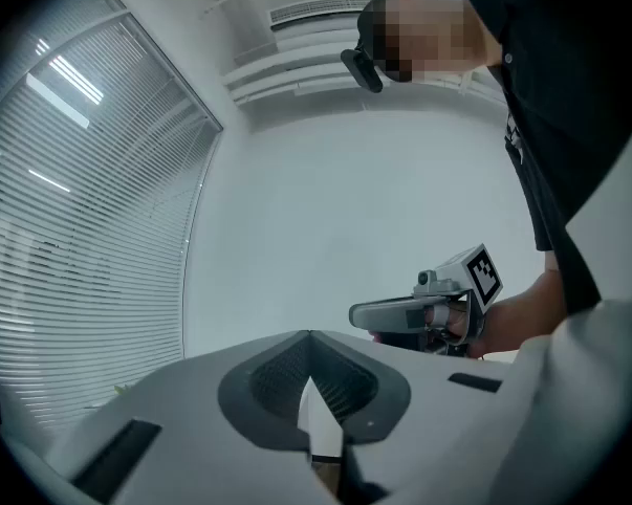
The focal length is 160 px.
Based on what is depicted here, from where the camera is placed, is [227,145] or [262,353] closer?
[262,353]

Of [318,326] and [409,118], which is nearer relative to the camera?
[318,326]

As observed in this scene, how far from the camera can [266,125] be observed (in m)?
1.30

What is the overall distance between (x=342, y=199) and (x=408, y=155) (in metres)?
0.62

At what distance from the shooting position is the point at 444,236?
0.80 m

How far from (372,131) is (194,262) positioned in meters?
1.57

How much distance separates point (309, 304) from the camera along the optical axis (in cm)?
88.0

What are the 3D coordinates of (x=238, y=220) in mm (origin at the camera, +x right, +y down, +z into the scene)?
(-579, -240, 1098)

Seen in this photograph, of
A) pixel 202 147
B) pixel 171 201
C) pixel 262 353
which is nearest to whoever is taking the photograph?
pixel 262 353

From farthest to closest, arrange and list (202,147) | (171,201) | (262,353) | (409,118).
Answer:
1. (409,118)
2. (202,147)
3. (171,201)
4. (262,353)

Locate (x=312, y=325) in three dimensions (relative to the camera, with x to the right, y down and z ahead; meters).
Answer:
(-0.018, 0.416, 0.852)

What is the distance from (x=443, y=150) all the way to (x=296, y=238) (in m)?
1.32

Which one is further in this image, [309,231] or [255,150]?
[255,150]

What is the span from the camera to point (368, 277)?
84.7 centimetres

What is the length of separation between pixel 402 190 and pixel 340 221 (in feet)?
1.53

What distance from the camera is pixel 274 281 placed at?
3.105ft

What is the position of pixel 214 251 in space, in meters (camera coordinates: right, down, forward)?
(-0.679, -0.003, 0.948)

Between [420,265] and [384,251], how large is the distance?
22.9 cm

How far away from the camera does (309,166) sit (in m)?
1.07

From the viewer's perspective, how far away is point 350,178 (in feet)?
3.24

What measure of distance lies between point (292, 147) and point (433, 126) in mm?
1242

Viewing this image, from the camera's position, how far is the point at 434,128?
0.95 meters

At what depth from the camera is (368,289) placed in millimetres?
834
